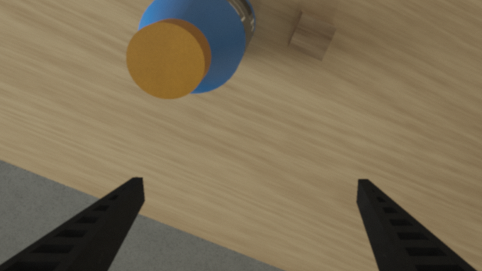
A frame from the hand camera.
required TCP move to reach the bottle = Left: 2.1 cm, up: 6.5 cm, back: 0.4 cm.
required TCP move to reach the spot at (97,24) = Left: 11.9 cm, up: 5.8 cm, forward: 12.3 cm.
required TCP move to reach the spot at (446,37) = Right: 13.4 cm, up: 4.9 cm, forward: 11.9 cm.
